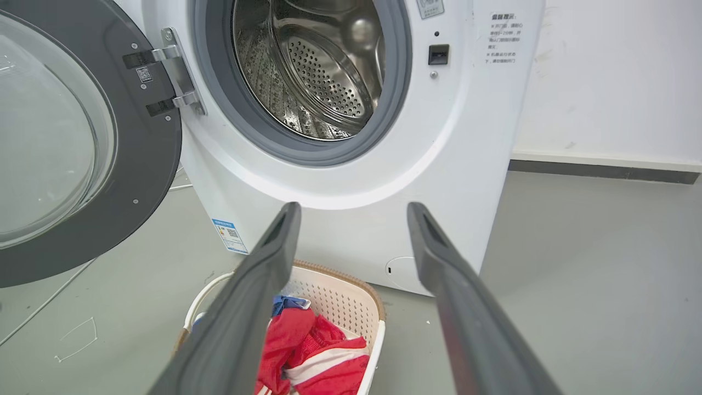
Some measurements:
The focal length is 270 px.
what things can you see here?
a white washing machine with its door open, a basket of clothes, two gripper fingers, a grey floor and a white wall.
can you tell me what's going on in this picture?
a gripper is pointed at an open, front-loading washing machine with a basket of red, white and blue clothes on the floor in front of it.
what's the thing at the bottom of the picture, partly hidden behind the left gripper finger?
a laundry basket with clothes in it
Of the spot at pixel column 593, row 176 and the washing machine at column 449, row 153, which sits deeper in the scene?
the spot at pixel column 593, row 176
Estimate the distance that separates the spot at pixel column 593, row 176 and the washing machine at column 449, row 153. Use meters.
about 0.832 m
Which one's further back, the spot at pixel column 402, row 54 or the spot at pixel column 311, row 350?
the spot at pixel column 311, row 350
